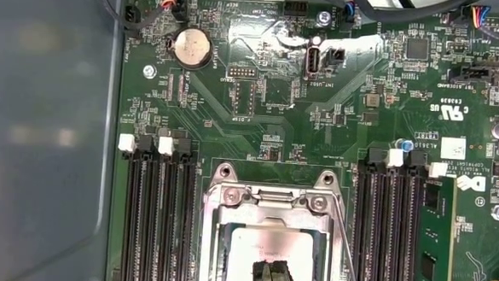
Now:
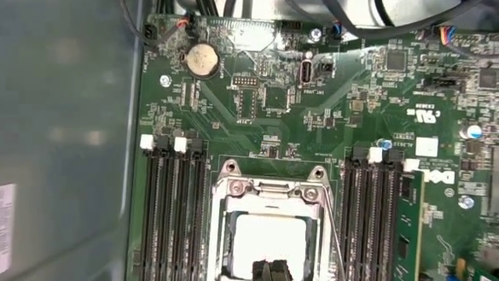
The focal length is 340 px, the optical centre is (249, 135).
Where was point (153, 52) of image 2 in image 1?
[135, 39]
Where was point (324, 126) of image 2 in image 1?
[334, 124]
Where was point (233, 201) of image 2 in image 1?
[227, 212]
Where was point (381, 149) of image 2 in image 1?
[402, 151]
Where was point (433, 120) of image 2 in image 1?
[461, 117]
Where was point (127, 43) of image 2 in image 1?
[105, 27]
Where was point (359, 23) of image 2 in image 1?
[375, 4]
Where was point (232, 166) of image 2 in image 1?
[227, 171]
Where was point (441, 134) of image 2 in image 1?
[469, 133]
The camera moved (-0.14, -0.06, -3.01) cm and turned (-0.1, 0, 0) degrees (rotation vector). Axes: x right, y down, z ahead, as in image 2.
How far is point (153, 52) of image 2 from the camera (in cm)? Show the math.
Same point in image 1: (135, 39)
Lens distortion: small
With the camera's turn undone = (135, 39) rotated by (0.1, 0, 0) degrees = (135, 38)
Disparity in x = 135 - 153 = -18 px
Pixels from centre = 135 - 249 = -114 px
Depth = (focal length · move right - pixels from centre · move ahead) / disparity = (340 · (-0.14) - (-114) · (-3.01)) / (-18) = (-47.6 - 343.14) / (-18) = -390.74 / (-18) = 21.7 cm
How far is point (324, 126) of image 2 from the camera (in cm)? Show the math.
Same point in image 1: (334, 124)
Lens distortion: small
With the camera's turn undone = (334, 124) rotated by (0.1, 0, 0) degrees = (334, 123)
Disparity in x = 334 - 324 = 10 px
Pixels from centre = 334 - 249 = 85 px
Depth = (focal length · move right - pixels from centre · move ahead) / disparity = (340 · (-0.14) - 85 · (-3.01)) / 10 = (-47.6 - (-255.85)) / 10 = 208.25 / 10 = 20.8 cm
